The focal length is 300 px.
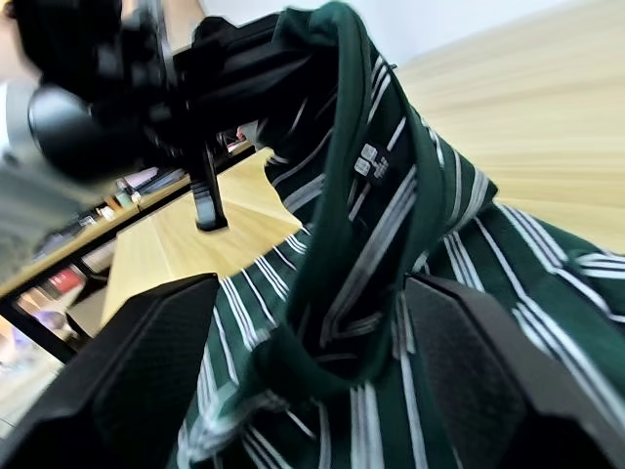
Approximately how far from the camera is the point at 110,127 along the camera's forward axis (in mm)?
156

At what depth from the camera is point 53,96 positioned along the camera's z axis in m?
0.15

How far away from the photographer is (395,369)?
134 mm

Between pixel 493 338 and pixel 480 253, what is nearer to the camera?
pixel 493 338

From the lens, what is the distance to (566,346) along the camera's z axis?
0.361 feet

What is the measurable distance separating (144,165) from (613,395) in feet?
0.77

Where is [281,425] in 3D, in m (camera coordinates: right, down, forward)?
(-0.015, 0.080, 0.140)

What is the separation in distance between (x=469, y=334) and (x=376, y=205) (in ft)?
0.30

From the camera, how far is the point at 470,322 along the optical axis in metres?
0.07

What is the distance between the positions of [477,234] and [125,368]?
0.18 metres

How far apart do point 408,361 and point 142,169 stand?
18.2 cm

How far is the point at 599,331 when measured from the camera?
0.355ft

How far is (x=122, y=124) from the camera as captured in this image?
15.6 cm

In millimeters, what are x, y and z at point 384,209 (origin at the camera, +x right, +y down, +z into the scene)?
(35, -22, 148)

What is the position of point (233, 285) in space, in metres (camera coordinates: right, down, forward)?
(-0.071, 0.028, 0.263)

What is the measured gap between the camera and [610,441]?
4.3 centimetres

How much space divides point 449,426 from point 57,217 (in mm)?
247

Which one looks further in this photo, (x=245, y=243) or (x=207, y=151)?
(x=245, y=243)

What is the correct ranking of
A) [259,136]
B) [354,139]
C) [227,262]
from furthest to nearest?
[227,262] > [259,136] > [354,139]

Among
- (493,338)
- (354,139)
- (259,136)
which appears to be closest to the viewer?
(493,338)

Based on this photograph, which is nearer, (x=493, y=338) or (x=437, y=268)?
(x=493, y=338)

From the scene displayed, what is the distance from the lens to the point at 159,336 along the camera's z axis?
69mm
